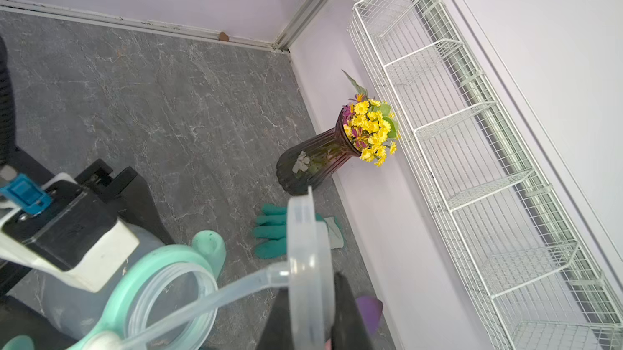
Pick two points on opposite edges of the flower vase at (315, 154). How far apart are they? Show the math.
True size ≈ 7.9 cm
Opposite edges: (306, 140), (329, 175)
Apparent size = √((329 - 306)² + (175 - 140)²) = 42 px
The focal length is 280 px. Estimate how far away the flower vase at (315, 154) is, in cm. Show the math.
Distance = focal length × true size / apparent size = 280 × 7.9 / 42 = 52.7 cm
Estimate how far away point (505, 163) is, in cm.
47.5
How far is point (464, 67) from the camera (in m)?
0.501
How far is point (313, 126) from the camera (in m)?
0.757
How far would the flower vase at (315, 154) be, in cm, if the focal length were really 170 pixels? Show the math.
Distance = focal length × true size / apparent size = 170 × 7.9 / 42 = 32.0 cm
